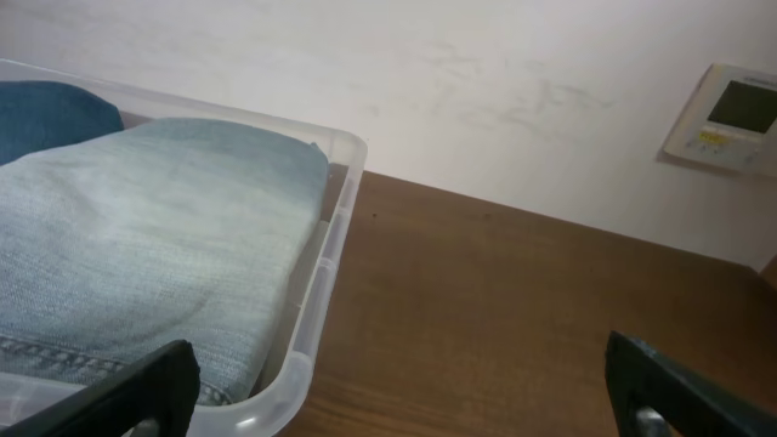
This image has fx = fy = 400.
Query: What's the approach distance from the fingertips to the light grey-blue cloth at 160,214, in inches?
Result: 4.8
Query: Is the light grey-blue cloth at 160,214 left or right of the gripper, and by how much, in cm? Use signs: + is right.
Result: -12.3
